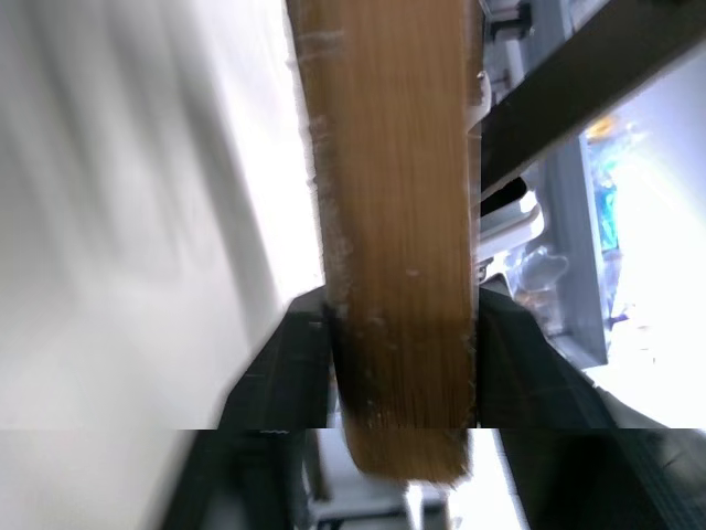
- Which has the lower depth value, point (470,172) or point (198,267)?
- Point (470,172).
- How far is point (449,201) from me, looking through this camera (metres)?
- Around 0.075m.
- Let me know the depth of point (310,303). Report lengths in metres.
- Around 0.089m.
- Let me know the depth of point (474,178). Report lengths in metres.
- Around 0.075m.
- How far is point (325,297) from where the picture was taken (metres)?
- Around 0.084m.
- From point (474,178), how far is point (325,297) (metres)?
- Around 0.035m.
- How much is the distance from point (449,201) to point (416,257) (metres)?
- Around 0.011m.
